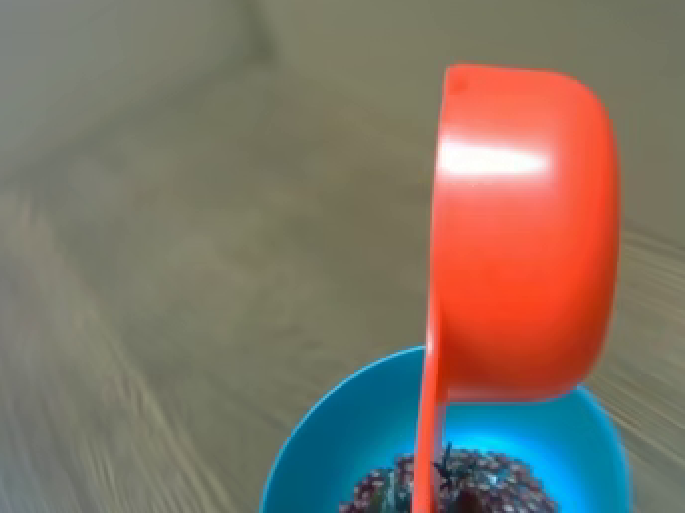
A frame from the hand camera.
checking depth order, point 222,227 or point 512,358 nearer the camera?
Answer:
point 512,358
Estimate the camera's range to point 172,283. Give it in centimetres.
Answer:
64.4 cm
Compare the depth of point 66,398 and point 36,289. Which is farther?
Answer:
point 36,289
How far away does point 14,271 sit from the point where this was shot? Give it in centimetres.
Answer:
74.1 cm
